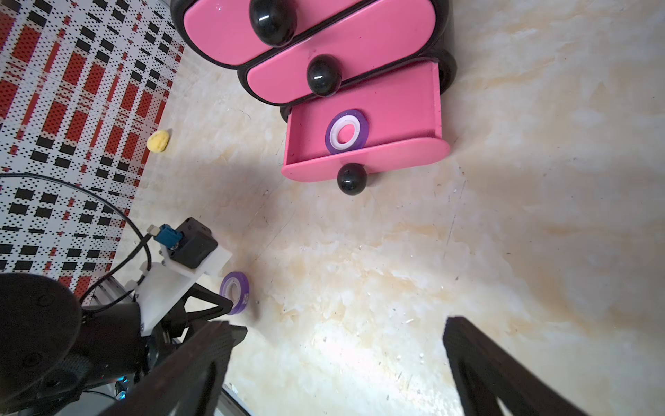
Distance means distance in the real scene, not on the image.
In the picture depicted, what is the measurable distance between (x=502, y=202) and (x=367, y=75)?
158 millimetres

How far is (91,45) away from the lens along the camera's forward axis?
1.838 feet

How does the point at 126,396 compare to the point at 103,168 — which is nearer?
the point at 126,396

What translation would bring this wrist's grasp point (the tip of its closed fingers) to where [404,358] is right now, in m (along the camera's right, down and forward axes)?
(0.063, 0.079, 0.115)

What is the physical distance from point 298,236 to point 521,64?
0.933 ft

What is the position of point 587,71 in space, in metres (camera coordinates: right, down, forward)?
(0.205, -0.100, 0.188)

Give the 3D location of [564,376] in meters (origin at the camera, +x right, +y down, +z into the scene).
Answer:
(0.157, 0.109, 0.158)

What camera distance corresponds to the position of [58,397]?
17.7 cm

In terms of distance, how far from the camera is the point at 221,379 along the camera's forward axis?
0.309 feet

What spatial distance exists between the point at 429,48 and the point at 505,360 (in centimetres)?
20.5

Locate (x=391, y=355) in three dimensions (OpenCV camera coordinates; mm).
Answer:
(53, 131, 217)

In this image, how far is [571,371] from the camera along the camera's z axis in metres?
0.157

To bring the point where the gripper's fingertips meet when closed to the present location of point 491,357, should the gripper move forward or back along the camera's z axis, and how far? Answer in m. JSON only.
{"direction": "back", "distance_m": 0.021}

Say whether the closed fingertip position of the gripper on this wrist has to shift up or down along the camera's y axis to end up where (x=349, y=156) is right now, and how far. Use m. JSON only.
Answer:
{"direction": "up", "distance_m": 0.094}

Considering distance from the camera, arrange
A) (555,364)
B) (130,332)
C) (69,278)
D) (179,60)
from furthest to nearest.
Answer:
(179,60) → (69,278) → (130,332) → (555,364)

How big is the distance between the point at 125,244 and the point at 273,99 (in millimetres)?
623

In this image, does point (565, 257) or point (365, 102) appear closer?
point (565, 257)

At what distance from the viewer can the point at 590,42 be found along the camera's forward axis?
7.52 inches

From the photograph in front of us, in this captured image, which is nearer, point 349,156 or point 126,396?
point 126,396

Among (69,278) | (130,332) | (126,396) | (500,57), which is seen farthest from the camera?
(69,278)

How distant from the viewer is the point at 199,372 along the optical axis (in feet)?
0.268

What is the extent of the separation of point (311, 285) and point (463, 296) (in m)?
0.159

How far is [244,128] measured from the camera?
1.398 feet

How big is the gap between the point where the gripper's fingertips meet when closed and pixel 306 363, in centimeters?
20.2

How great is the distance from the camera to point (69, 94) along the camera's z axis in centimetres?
54.1

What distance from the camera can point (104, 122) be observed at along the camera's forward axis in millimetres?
592

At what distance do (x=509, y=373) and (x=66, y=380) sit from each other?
0.284m
